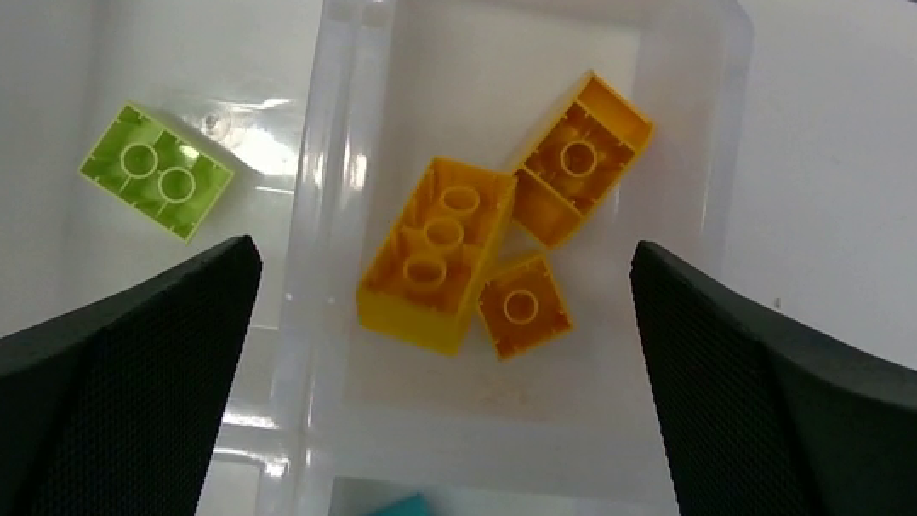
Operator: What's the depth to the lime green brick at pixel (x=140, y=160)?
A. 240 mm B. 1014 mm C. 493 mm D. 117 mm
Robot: A
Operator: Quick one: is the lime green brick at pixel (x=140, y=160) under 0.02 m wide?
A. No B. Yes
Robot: A
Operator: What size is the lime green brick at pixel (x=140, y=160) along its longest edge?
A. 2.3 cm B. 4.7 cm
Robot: B
